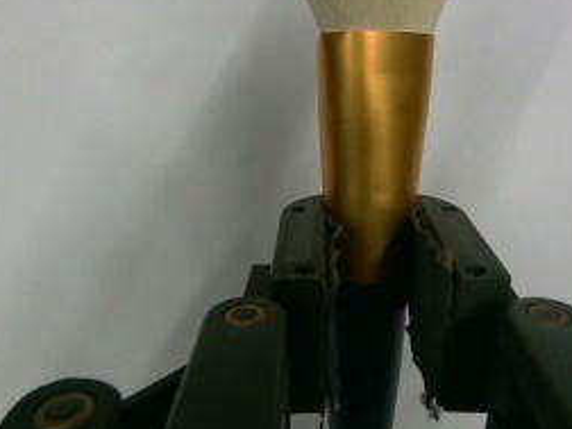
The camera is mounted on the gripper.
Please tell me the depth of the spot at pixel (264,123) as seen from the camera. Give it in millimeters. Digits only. 157
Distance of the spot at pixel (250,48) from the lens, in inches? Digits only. 6
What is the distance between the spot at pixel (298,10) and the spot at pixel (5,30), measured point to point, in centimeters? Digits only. 10
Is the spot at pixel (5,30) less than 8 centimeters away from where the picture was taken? No.
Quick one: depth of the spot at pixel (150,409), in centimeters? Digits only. 7
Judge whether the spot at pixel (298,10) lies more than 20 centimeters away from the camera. No.
